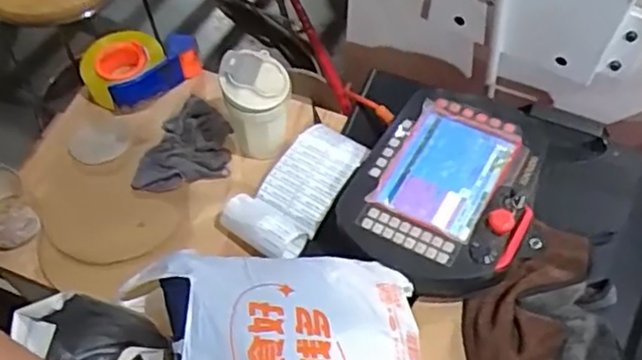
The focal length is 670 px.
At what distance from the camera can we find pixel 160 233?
0.90m

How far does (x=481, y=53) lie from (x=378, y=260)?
0.51m

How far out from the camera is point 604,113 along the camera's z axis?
3.711 feet

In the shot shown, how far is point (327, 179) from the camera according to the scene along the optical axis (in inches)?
35.65

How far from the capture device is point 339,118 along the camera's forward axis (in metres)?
1.00

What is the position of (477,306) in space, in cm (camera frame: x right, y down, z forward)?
(18.6, 15.0, 80.1)

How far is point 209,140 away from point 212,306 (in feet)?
1.04

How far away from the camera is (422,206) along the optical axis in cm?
83.8

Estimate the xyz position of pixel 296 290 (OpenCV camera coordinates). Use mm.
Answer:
(-26, 118, 717)

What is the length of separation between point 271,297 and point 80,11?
0.85 meters

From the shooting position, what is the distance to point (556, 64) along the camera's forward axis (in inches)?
41.37

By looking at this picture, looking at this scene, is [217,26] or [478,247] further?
[217,26]

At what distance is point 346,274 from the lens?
75.8 cm

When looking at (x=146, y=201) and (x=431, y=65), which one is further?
(x=431, y=65)

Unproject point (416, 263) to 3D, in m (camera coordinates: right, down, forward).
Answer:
(0.113, 0.098, 0.793)

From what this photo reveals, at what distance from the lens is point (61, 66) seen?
1527mm

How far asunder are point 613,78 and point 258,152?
0.57 m

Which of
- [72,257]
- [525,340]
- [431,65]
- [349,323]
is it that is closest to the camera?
[349,323]

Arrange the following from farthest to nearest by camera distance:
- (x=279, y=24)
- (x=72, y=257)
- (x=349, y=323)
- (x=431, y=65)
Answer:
(x=279, y=24)
(x=431, y=65)
(x=72, y=257)
(x=349, y=323)

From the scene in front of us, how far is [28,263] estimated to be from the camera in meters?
0.90

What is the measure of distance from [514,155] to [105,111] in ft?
1.95

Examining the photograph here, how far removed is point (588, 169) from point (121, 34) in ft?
2.33

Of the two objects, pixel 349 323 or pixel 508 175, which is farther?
pixel 508 175
